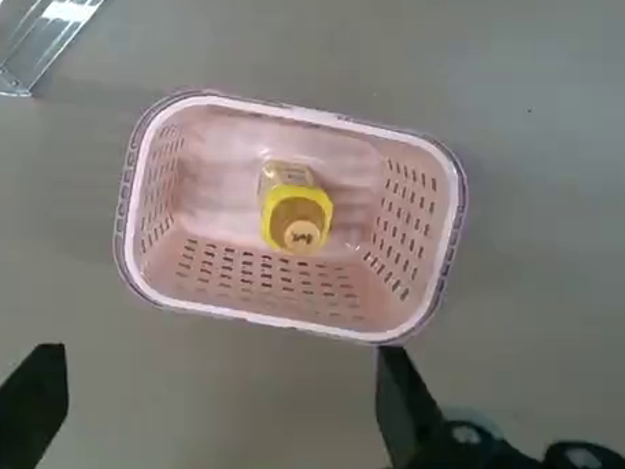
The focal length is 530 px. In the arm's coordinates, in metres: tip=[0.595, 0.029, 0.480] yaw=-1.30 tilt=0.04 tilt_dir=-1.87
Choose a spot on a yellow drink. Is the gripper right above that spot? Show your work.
Yellow drink: pixel (292, 209)
Where the gripper would land: (238, 164)
Gap right in the picture ≈ 0.047 m
Gap up in the picture ≈ -0.016 m
Picture right, in the arm's axes = (cos(yaw), sin(yaw)) = (cos(-1.30), sin(-1.30)) = (0.267, -0.964)
Picture up, in the arm's axes = (-sin(yaw), cos(yaw)) = (0.964, 0.267)
Move = gap right * picture right + gap up * picture up = 0.047 * (0.267, -0.964) + (-0.016) * (0.964, 0.267) = (-0.003, -0.050) m
New position = tip + move = (0.595, 0.029) + (-0.003, -0.050) = (0.592, -0.021) m
Distance to move = sqrt((-0.003)^2 + (-0.050)^2) = 0.050 m
Lined up (within 0.02 m)? 0.050 >= 0.02, so no
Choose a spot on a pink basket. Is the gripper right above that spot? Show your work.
Pink basket: pixel (266, 279)
Where the gripper would land: (238, 164)
Gap right in the picture ≈ 0.028 m
Gap up in the picture ≈ -0.103 m
Picture right, in the arm's axes = (cos(yaw), sin(yaw)) = (cos(-1.30), sin(-1.30)) = (0.267, -0.964)
Picture up, in the arm's axes = (-sin(yaw), cos(yaw)) = (0.964, 0.267)
Move = gap right * picture right + gap up * picture up = 0.028 * (0.267, -0.964) + (-0.103) * (0.964, 0.267) = (-0.092, -0.054) m
New position = tip + move = (0.595, 0.029) + (-0.092, -0.054) = (0.503, -0.025) m
Distance to move = sqrt((-0.092)^2 + (-0.054)^2) = 0.107 m
Lined up (within 0.02 m)? 0.107 >= 0.02, so no
